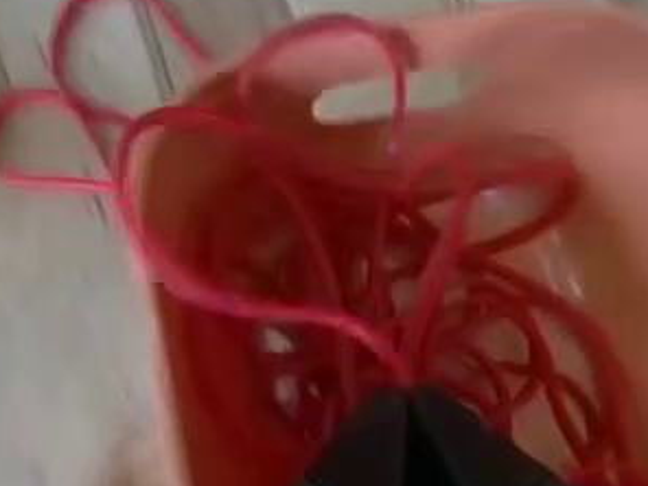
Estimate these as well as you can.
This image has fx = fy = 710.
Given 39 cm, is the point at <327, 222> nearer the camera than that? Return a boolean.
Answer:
true
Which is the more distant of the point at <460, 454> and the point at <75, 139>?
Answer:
point at <75, 139>
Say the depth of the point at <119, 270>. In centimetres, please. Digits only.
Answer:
16.9
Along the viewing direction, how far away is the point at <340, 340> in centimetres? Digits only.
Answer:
15.3
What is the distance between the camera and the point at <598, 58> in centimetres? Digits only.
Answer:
13.4
